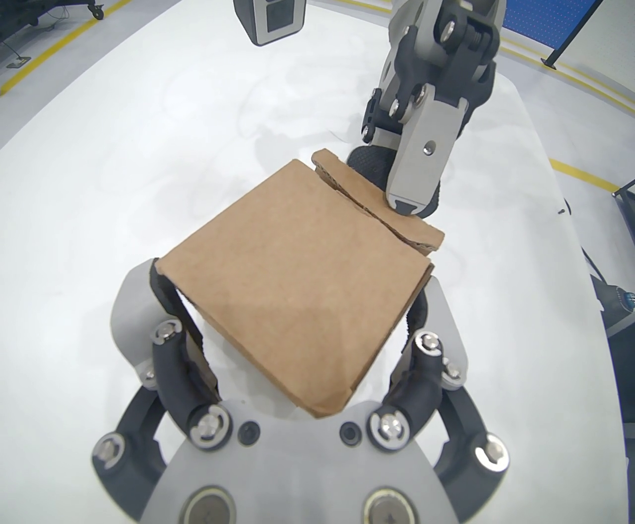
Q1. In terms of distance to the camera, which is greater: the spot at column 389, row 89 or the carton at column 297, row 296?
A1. The spot at column 389, row 89.

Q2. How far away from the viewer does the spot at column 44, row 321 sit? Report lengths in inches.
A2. 5.4 in.

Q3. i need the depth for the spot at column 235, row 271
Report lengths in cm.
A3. 8.4 cm.

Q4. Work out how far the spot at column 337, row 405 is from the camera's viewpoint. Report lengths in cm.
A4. 7.8 cm.

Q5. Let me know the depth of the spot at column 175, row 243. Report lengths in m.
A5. 0.173 m.

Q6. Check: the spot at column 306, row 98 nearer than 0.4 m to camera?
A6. Yes.

